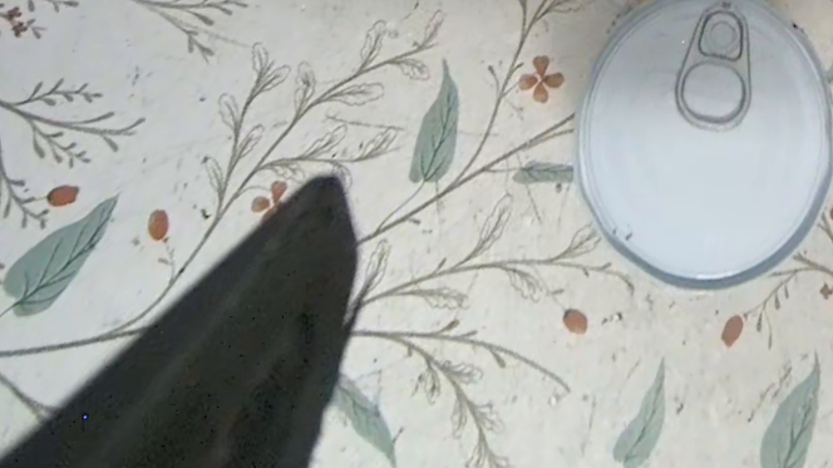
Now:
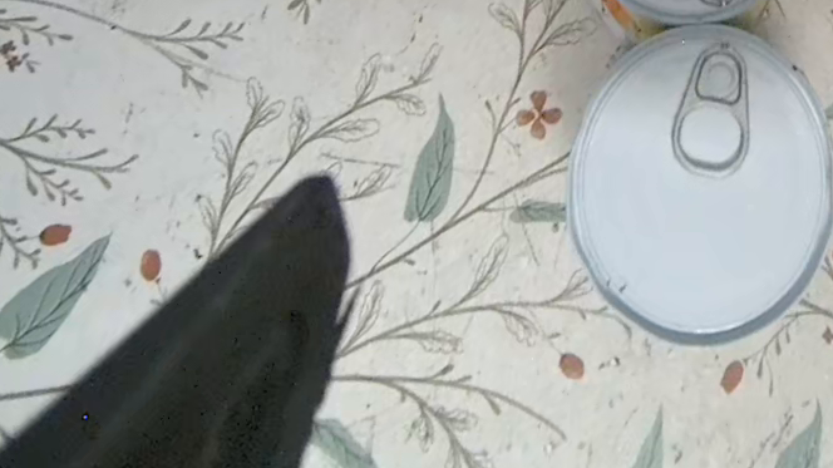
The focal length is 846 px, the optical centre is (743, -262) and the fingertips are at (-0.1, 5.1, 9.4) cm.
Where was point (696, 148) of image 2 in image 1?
[699, 103]
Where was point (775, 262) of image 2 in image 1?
[774, 215]
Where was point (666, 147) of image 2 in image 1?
[670, 103]
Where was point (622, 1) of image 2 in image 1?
out of view
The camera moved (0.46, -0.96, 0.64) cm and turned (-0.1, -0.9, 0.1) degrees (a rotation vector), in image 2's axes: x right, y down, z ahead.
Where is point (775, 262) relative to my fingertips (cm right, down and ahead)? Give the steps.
Same point in image 1: (774, 215)
Lens distortion: small
Without the rotation = (774, 215) rotated by (0.1, 0.9, -0.1) degrees = (788, 213)
Disparity in y = 213 - 262 = -49 px
Pixels from centre = 213 - (-262) = 475 px
Depth = (focal length × move down - pixels from centre × move ahead) / disparity = (846 × (-0.96) - 475 × 0.64) / (-49) = (-812.16 - 304) / (-49) = -1116.16 / (-49) = 22.8 cm
Right of the camera ≈ 0.9 cm
Down from the camera ≈ 13.2 cm
Offset = (right, down, depth) - fingertips = (0.9, 13.2, 22.8) - (-0.1, 5.1, 9.4) = (1.0, 8.1, 13.4) cm
Is that point where the fingertips would close? no
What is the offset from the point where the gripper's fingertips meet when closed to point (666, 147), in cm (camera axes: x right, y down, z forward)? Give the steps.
Same point in image 1: (670, 103)
Lens distortion: small
Without the rotation = (670, 103) rotated by (0.1, 0.9, -0.1) degrees = (684, 101)
Disparity in y = 101 - 147 = -46 px
Pixels from centre = 101 - (-262) = 363 px
Depth = (focal length × move down - pixels from centre × move ahead) / disparity = (846 × (-0.96) - 363 × 0.64) / (-46) = (-812.16 - 232.32) / (-46) = -1044.48 / (-46) = 22.7 cm
Right of the camera ≈ -2.0 cm
Down from the camera ≈ 10.2 cm
Offset = (right, down, depth) - fingertips = (-2.0, 10.2, 22.7) - (-0.1, 5.1, 9.4) = (-1.9, 5.1, 13.3) cm
Is that point where the fingertips would close? no
